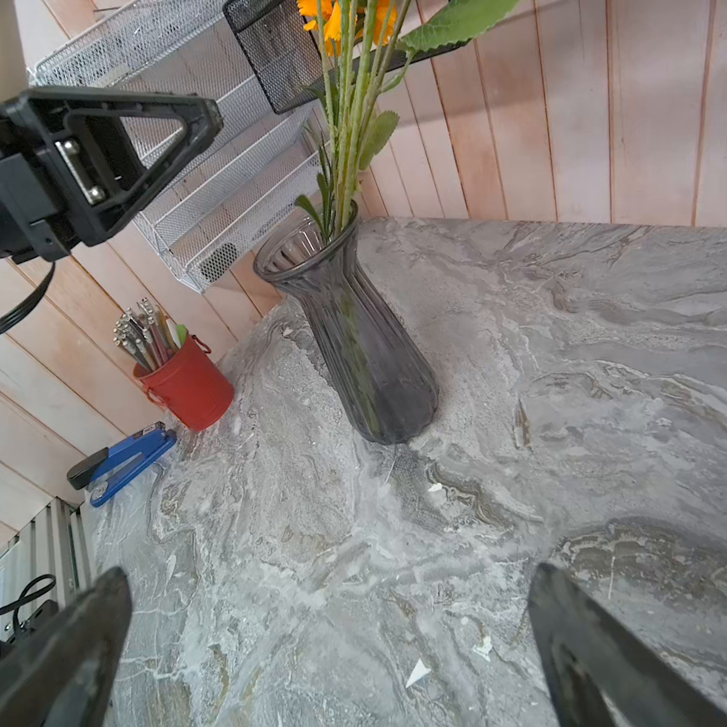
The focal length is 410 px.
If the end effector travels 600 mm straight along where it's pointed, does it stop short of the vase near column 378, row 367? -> no
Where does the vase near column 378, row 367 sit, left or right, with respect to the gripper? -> right
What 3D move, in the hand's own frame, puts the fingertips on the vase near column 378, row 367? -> right: 38 mm; down: 82 mm; forward: 262 mm
